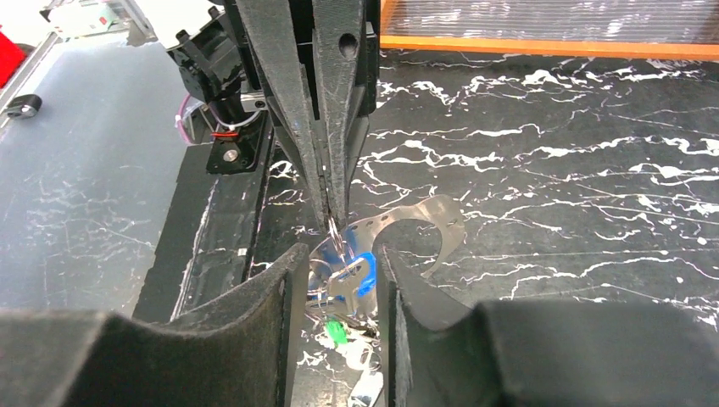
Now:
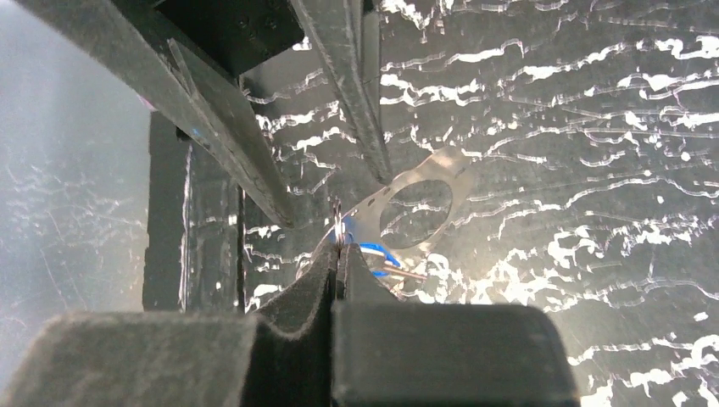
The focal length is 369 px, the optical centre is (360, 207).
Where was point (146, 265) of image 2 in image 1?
[144, 285]
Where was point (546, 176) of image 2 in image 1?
[561, 244]
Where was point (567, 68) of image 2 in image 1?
[581, 150]
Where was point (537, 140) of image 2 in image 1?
[551, 209]
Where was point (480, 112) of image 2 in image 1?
[497, 179]
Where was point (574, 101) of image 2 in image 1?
[588, 178]
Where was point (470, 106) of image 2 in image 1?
[488, 173]
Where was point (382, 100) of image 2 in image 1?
[405, 159]
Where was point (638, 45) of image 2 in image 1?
[647, 138]
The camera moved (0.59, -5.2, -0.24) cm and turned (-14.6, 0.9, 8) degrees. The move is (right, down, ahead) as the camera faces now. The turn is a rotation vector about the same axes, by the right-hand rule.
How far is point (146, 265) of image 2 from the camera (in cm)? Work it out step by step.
Match in image 1: (144, 285)
Lens distortion: small
With the camera's turn undone = (144, 285) rotated by (14.6, -0.9, -8) degrees = (149, 219)
Parallax in y = 219 - 265 = -46 px
Pixels from centre = 219 - 207 = 12 px
Depth = (focal length * move down - pixels from centre * move ahead) / parallax = (369 * (-5.2) - 12 * (-0.24)) / (-46) = (-1918.8 - (-2.88)) / (-46) = -1915.92 / (-46) = 41.7 cm
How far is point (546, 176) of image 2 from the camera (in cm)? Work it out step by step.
Match in image 1: (561, 244)
Lens distortion: small
With the camera's turn undone = (561, 244) rotated by (14.6, -0.9, -8) degrees = (553, 121)
Parallax in y = 121 - 176 = -55 px
Pixels from centre = 121 - 207 = -86 px
Depth = (focal length * move down - pixels from centre * move ahead) / parallax = (369 * (-5.2) - (-86) * (-0.24)) / (-55) = (-1918.8 - 20.64) / (-55) = -1939.44 / (-55) = 35.3 cm
